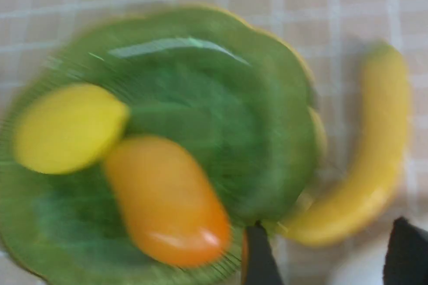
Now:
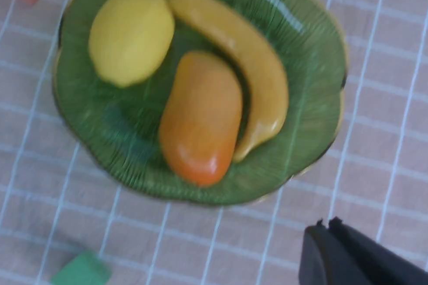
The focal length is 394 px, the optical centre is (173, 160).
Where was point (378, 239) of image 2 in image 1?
hidden
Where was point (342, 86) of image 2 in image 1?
[309, 102]
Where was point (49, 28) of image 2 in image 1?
out of view
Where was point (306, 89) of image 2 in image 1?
[276, 120]
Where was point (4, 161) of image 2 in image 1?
out of view
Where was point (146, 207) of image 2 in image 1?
out of view
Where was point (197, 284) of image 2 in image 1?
out of view
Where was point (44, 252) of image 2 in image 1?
out of view
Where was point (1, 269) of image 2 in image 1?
out of view
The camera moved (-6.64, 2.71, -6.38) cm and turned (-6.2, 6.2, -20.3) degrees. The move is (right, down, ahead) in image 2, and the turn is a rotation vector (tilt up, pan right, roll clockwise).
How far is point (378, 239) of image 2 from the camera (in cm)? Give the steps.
In image 1: hidden, so can't triangulate
Estimated depth ≈ 36.8 cm
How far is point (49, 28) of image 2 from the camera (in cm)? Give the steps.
In image 1: out of view, so can't triangulate
Estimated depth ≈ 38.9 cm
